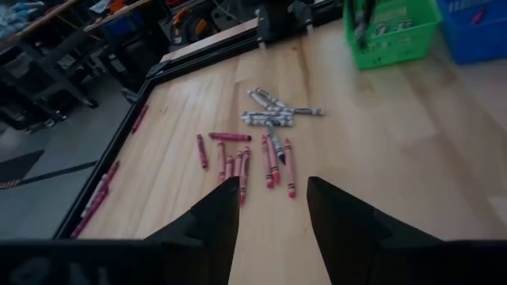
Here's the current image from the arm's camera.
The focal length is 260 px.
Figure out whether the thin silver-grey paper-wrapped crayon near (279, 149) lies left or right of the hand. -> right
Relative to the gripper, how far over to the left or right is the green tray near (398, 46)? Answer in inches. Digits only. Use signs: + is right. -> 7.2
Tool tip moves 20 in along its heading. Still short of the green tray afterwards? -> Nope.
After going 20 in forward, am I still short of the thin silver-grey paper-wrapped crayon near (279, 149)? -> Nope.
